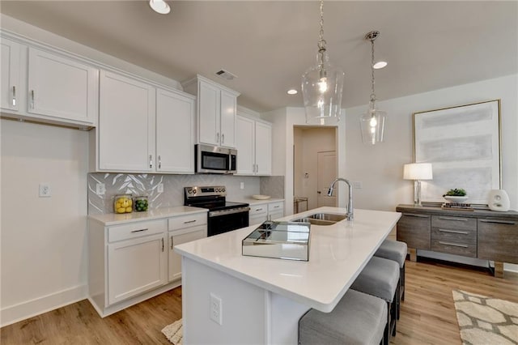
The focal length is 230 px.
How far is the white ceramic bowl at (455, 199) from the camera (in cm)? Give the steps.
Opposite edges: (443, 198), (467, 199)
Actual size: about 34.3 cm
Size in the image = sqrt((467 - 443)^2 + (199 - 198)^2) = 24 px
Distance from the camera = focal length * actual size / size in the image = 230 * 34.3 / 24 = 328.7 cm
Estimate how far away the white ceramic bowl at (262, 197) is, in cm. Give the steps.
Opposite edges: (251, 197), (270, 197)
Actual size: about 35.7 cm
Size in the image = 270 - 251 = 19 px
Distance from the camera = focal length * actual size / size in the image = 230 * 35.7 / 19 = 432.2 cm
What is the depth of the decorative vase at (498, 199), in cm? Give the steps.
Opposite edges: (487, 201), (510, 201)
Actual size: about 29.7 cm
Size in the image = 510 - 487 = 23 px
Distance from the camera = focal length * actual size / size in the image = 230 * 29.7 / 23 = 297.0 cm
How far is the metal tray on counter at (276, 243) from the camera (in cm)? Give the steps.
Opposite edges: (242, 240), (309, 243)
Actual size: about 34.2 cm
Size in the image = sqrt((309 - 242)^2 + (243 - 240)^2) = 67 px
Distance from the camera = focal length * actual size / size in the image = 230 * 34.2 / 67 = 117.4 cm
